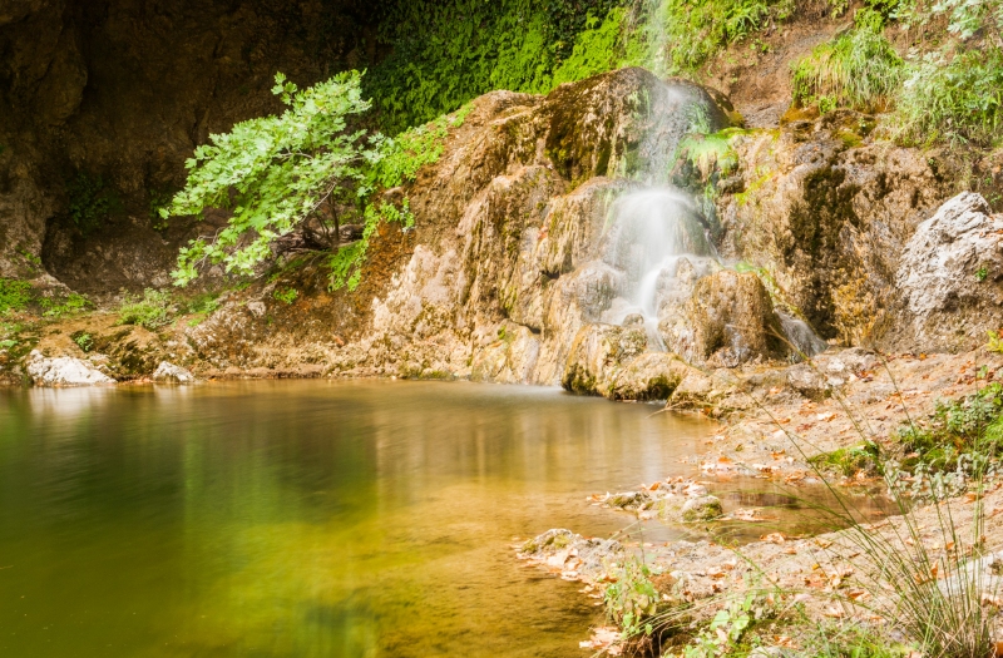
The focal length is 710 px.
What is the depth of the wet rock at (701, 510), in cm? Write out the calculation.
Edges: (680, 510), (722, 506)
True size ~ 22.0 cm
Size in pixels = sqrt((722 - 680)**2 + (510 - 506)**2) = 42 px
Distance = focal length * true size / size in pixels = 710 * 22.0 / 42 = 371.9 cm
